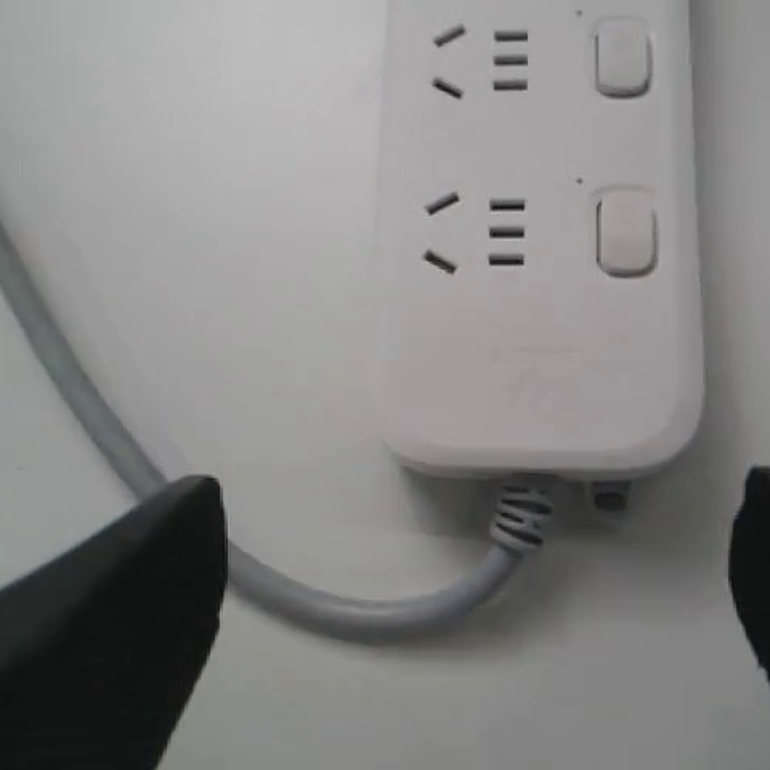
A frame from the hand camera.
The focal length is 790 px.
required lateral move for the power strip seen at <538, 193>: right
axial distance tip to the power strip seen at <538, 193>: 0.059 metres
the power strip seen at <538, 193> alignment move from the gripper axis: right: 0.011 metres and up: 0.046 metres
